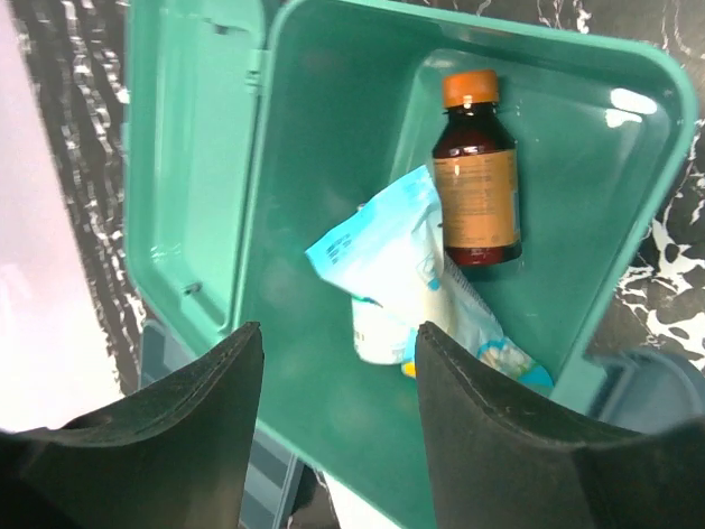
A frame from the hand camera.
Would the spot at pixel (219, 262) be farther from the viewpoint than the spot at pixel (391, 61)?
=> Yes.
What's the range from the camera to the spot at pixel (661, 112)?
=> 23.4 centimeters.
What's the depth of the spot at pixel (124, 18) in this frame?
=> 43.9 centimeters.
